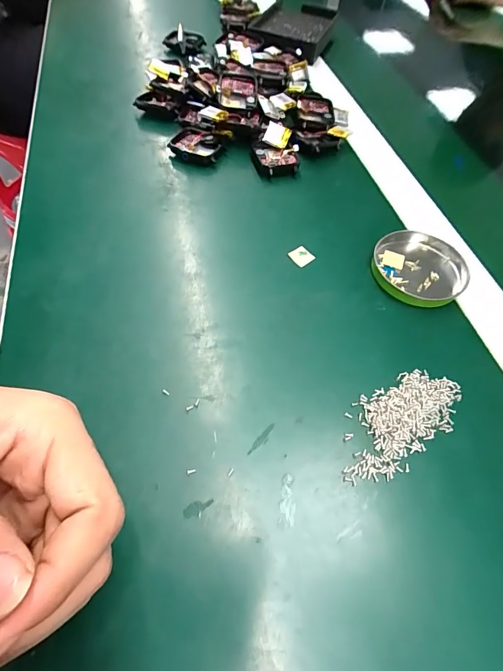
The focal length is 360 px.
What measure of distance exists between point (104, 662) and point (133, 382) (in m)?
0.122

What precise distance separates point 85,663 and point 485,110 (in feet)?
4.409

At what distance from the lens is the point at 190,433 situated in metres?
0.196

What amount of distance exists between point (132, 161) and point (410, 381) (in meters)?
0.295

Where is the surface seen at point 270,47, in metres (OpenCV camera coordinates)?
(0.022, -0.328, 0.412)

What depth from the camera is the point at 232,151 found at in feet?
1.088

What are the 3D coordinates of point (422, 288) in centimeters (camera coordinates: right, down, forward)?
(12.2, -3.4, 25.9)

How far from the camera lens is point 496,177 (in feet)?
3.953

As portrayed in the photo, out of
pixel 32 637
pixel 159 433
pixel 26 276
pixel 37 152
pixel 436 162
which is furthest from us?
pixel 436 162

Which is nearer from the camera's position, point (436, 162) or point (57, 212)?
point (57, 212)

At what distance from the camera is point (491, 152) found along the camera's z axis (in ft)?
3.689

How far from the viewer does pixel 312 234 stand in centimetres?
28.0

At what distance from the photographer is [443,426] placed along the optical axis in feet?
0.665

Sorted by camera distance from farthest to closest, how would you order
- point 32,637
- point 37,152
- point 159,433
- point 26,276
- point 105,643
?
point 37,152
point 26,276
point 159,433
point 105,643
point 32,637

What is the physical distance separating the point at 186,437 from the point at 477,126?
4.254 ft

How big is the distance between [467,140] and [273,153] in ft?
3.628

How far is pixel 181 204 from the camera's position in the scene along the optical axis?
0.969ft

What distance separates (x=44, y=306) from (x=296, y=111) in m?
0.283

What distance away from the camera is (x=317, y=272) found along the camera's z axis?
0.262 m

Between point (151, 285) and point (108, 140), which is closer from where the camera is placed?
point (151, 285)

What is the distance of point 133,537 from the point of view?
0.167 m

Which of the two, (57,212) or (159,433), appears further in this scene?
(57,212)

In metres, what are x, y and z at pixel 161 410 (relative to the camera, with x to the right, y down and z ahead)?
(-0.050, 0.042, 0.202)
